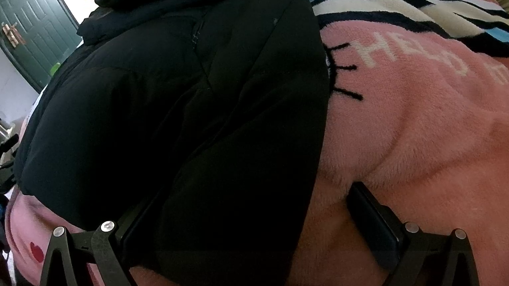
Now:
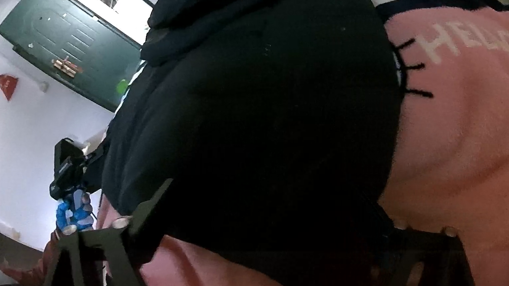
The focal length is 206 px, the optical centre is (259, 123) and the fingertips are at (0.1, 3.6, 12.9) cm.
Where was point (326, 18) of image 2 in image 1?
[263, 15]
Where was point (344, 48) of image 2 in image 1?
[273, 39]
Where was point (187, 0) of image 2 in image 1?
out of view
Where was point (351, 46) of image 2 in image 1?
[281, 38]
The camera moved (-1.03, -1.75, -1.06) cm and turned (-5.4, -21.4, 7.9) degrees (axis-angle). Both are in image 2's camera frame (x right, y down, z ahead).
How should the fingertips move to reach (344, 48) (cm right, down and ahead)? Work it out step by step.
In image 1: (273, 39)
Lens distortion: too large to triangulate
Depth: about 11.4 cm
Right of the camera: about 5.3 cm
Down from the camera: about -4.7 cm
Offset = (right, down, depth) - fingertips = (5.3, -4.7, 11.4) - (0.1, 3.6, 12.9) = (5.2, -8.3, -1.5) cm
Between the fingers? no
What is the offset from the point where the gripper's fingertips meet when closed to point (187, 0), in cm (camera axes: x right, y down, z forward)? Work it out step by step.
In image 1: out of view, so can't triangulate
Depth: about 20.6 cm
Right of the camera: about -8.8 cm
Down from the camera: about -15.1 cm
Offset = (right, down, depth) - fingertips = (-8.8, -15.1, 20.6) - (0.1, 3.6, 12.9) = (-8.9, -18.7, 7.7) cm
Between the fingers? no
